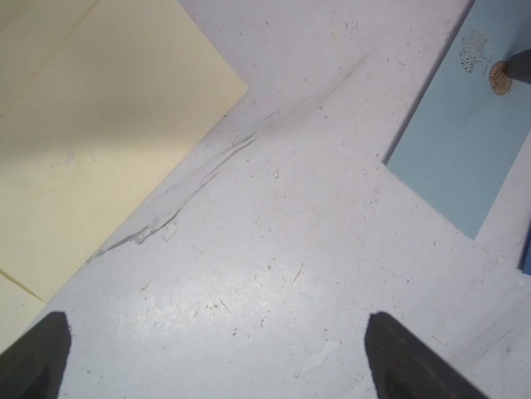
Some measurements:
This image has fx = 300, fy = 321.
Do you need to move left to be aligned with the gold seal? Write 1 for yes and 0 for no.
0
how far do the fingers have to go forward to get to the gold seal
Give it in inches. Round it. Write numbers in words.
Seven inches.
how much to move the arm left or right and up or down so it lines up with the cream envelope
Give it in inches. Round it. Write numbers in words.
Left by three inches / up by one inch.
